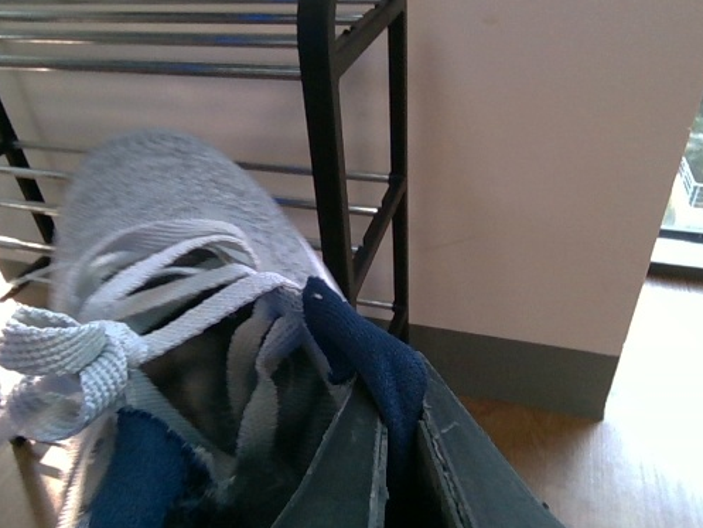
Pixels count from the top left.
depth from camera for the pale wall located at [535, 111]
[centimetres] Close to 49.0 centimeters.
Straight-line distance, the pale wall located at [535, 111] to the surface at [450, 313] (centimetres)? Around 24.8 centimeters, point to point.
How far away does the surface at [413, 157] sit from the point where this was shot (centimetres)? 53.1 centimeters, roughly.
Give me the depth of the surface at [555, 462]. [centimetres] Depth: 70.5 centimeters.
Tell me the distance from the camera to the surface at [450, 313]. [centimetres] It's 64.1 centimeters away.
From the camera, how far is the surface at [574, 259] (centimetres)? Roughly 57.5 centimeters from the viewpoint.
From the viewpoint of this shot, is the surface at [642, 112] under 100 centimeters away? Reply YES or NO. YES
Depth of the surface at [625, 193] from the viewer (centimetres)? 52.0 centimeters, roughly.
